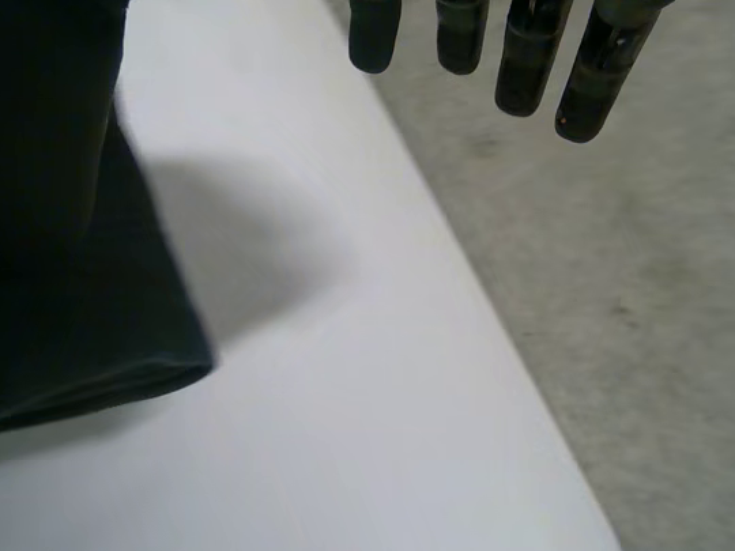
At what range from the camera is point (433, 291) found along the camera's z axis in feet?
1.502

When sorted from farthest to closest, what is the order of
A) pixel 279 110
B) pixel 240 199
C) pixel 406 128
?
1. pixel 406 128
2. pixel 279 110
3. pixel 240 199

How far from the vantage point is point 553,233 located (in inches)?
20.37

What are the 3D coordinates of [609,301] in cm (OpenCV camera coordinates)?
(22.8, 2.4, 51.1)

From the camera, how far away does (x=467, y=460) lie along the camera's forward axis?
0.400 metres

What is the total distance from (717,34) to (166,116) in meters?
0.437

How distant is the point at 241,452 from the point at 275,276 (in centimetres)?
9.9

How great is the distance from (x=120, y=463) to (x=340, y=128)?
314 mm

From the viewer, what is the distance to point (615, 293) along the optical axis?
50.8 centimetres

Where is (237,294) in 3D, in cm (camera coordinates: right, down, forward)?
(-6.7, 1.0, 27.6)

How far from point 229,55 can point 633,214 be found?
0.372 meters

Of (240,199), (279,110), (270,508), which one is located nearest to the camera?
(270,508)

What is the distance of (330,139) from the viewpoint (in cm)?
41.6

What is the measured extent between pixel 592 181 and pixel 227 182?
34.7 centimetres

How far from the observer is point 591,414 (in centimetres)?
54.1

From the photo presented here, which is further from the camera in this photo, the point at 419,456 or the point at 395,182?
the point at 395,182

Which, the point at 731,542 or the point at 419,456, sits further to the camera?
the point at 731,542

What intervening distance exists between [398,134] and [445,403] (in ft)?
0.908

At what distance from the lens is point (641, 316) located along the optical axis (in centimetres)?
50.3

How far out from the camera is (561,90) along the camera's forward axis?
0.490 m

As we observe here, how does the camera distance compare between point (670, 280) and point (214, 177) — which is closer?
point (214, 177)

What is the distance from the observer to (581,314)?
524 mm

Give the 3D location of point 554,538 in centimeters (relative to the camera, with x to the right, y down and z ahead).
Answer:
(15.7, 22.1, 45.9)
